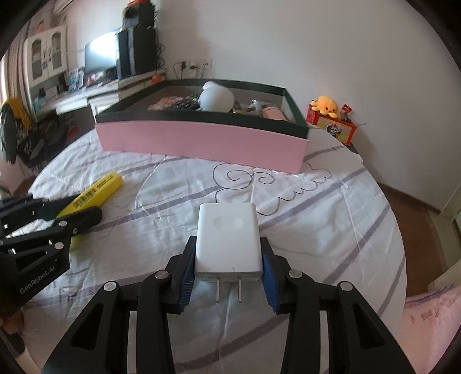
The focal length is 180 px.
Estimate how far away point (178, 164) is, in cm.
19.3
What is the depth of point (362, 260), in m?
0.114
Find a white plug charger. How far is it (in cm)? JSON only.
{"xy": [227, 238], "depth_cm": 10.1}
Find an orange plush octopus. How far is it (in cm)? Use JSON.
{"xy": [327, 104], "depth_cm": 85.2}
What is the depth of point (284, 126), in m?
0.159
